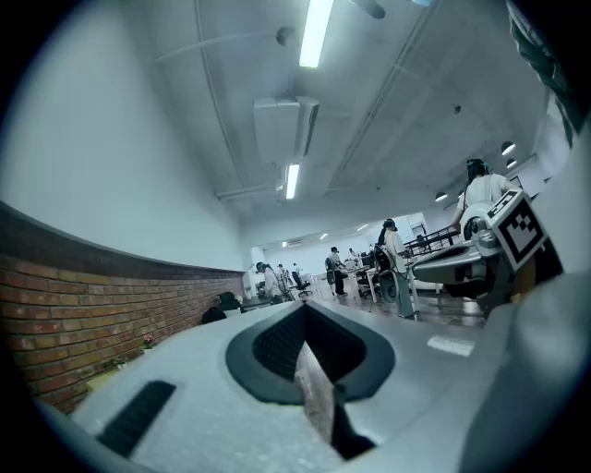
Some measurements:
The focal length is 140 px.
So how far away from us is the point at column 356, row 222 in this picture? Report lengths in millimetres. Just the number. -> 4493
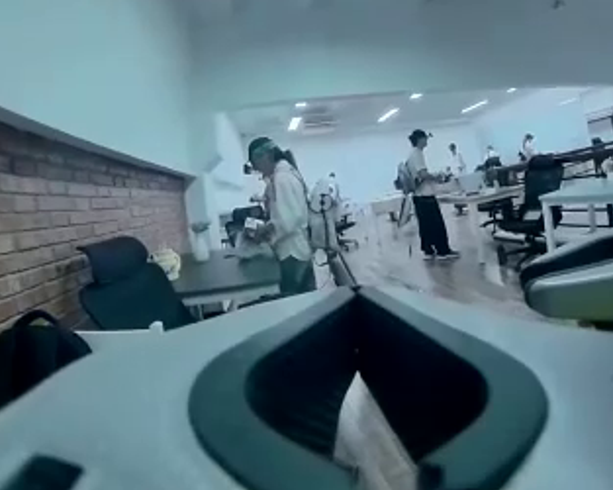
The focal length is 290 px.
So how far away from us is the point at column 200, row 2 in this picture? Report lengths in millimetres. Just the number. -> 2138
